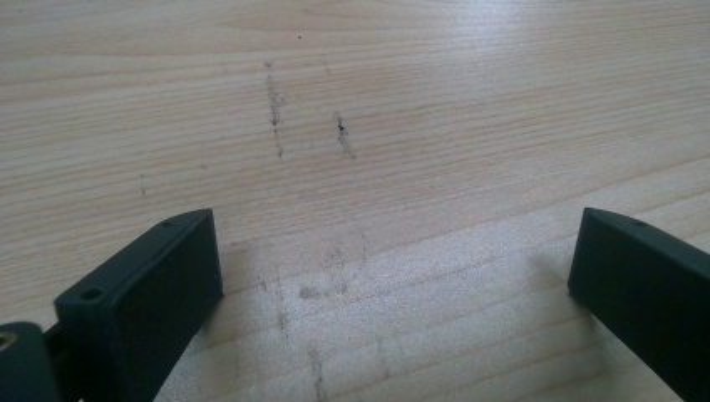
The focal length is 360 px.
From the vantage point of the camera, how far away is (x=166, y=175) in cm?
11.3

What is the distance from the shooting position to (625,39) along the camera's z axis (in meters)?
0.139

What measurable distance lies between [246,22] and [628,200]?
14.8cm

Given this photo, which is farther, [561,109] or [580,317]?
[561,109]

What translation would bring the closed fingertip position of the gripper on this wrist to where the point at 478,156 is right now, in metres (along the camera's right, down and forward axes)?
(0.029, -0.021, 0.004)

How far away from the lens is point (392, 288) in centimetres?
9.8

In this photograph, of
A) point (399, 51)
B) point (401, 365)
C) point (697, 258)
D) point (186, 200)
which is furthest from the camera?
point (399, 51)

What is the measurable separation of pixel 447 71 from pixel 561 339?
0.094 metres

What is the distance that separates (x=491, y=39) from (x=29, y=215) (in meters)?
0.167

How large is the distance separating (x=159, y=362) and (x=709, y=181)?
0.514ft

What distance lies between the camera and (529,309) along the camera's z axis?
96 millimetres

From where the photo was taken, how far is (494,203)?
0.358 feet

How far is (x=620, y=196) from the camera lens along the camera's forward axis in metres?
0.110

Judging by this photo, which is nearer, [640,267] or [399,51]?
[640,267]

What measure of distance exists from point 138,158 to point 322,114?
0.061m

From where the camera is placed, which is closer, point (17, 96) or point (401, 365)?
point (401, 365)

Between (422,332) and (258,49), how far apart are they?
115 mm

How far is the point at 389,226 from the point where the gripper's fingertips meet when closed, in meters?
0.007

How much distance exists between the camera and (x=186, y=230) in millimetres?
74

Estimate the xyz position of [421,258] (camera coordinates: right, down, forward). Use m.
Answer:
(0.019, 0.016, 0.102)

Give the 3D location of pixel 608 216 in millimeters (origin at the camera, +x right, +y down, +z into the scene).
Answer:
(54, 3, 75)

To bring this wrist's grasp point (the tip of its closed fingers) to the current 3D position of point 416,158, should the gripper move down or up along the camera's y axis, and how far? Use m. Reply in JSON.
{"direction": "up", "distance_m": 0.020}

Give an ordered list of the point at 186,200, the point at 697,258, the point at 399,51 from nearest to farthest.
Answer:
the point at 697,258 → the point at 186,200 → the point at 399,51

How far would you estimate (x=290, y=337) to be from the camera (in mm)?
93

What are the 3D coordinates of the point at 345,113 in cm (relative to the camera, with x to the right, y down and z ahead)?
(-0.3, -3.0, 12.4)

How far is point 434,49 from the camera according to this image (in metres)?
0.137

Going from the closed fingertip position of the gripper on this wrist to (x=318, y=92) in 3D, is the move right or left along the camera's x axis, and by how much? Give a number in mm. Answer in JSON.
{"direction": "left", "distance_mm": 23}
